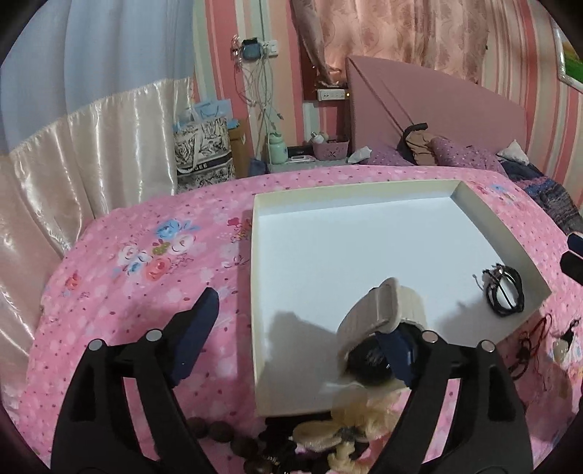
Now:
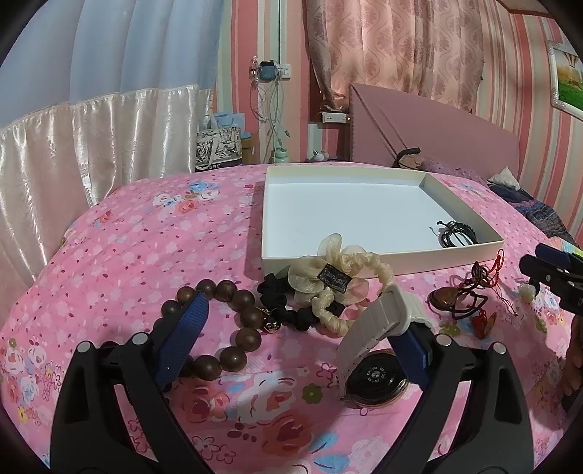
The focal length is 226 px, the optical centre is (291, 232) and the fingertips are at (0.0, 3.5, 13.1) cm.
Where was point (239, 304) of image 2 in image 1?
[242, 453]
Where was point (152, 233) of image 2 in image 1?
[118, 322]
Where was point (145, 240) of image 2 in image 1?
[116, 331]
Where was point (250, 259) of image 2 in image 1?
[243, 375]
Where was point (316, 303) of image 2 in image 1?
[333, 459]
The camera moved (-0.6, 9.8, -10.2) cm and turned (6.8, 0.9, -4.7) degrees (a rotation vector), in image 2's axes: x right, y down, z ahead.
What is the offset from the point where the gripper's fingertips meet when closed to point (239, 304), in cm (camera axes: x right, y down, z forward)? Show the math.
In image 1: (242, 453)
Lens distortion: too large to triangulate
Depth ≈ 17.7 cm
Right of the camera ≈ -4.3 cm
Down from the camera ≈ 5.9 cm
Offset = (right, down, depth) - fingertips = (-4.3, 5.9, 17.7) - (0.0, 3.5, 13.1) = (-4.3, 2.4, 4.6) cm
If I closed now, would that point be between the fingertips? no
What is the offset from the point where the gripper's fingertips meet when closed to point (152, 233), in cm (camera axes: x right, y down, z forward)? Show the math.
In image 1: (118, 322)
Lens distortion: too large to triangulate
Depth ≈ 26.0 cm
Right of the camera ≈ -18.6 cm
Down from the camera ≈ 0.1 cm
Offset = (right, down, depth) - fingertips = (-18.6, 0.1, 26.0) - (0.0, 3.5, 13.1) = (-18.6, -3.4, 12.9) cm
If I closed now, would that point be between the fingertips? no
